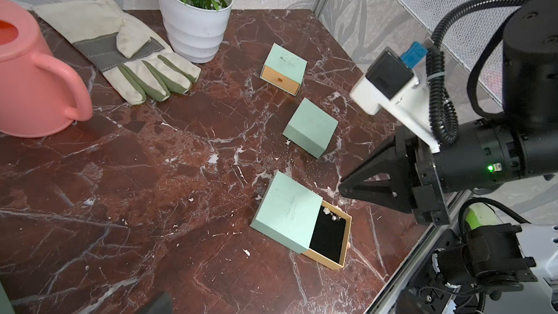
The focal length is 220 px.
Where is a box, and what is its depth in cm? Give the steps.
Pixel: (284, 68)
Edge pixels: (266, 60), (302, 79)
Span in pixels = √((302 − 266)² + (79 − 60)²) = 41 px
Actual span ≈ 9.1 cm
Depth = focal length × actual span ÷ span in pixels = 220 × 9.1 ÷ 41 = 48.8 cm
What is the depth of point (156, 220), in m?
0.32
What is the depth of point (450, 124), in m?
0.19
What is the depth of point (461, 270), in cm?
40.5
